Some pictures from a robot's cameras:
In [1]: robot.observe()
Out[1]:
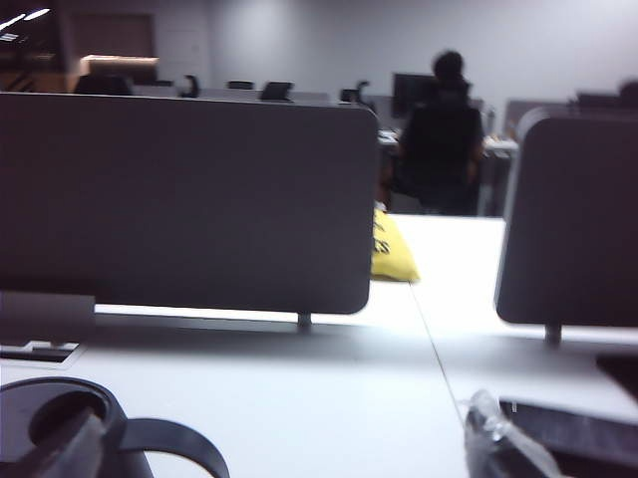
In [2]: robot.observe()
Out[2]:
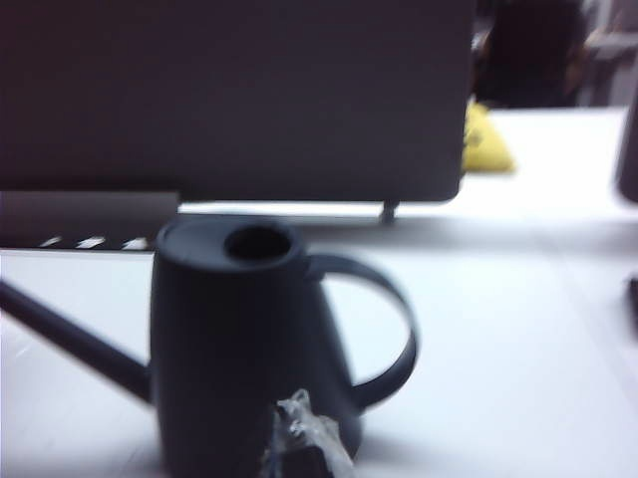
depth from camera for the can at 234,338 0.24 m
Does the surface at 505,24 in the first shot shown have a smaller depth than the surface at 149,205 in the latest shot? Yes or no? no
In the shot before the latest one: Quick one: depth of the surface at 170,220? 0.68 m
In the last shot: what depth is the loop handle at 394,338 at 0.44 m
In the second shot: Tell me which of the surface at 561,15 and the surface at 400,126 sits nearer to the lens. the surface at 400,126
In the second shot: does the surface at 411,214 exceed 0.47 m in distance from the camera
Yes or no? yes
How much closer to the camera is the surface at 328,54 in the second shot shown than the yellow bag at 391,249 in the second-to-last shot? 0.34 m
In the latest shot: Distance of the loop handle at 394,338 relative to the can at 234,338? 0.23 m
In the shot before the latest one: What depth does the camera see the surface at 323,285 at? 0.70 m
